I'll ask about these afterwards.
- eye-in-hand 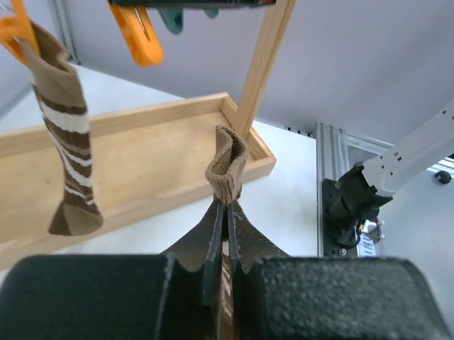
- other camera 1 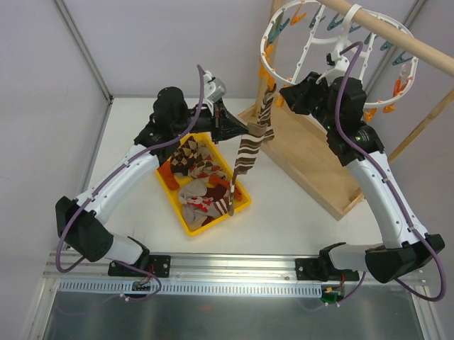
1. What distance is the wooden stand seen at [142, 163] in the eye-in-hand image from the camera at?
roughly 584 millimetres
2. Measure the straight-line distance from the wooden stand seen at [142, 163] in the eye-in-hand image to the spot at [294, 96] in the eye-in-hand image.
roughly 443 millimetres
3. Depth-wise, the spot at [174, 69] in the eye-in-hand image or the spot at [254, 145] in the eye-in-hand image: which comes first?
the spot at [254, 145] in the eye-in-hand image
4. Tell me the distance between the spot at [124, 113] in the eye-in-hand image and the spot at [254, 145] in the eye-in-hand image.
roughly 296 millimetres
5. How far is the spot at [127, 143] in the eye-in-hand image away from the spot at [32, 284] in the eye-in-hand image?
roughly 611 millimetres
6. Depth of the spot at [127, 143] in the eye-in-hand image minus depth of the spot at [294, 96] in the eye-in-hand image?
roughly -152 millimetres
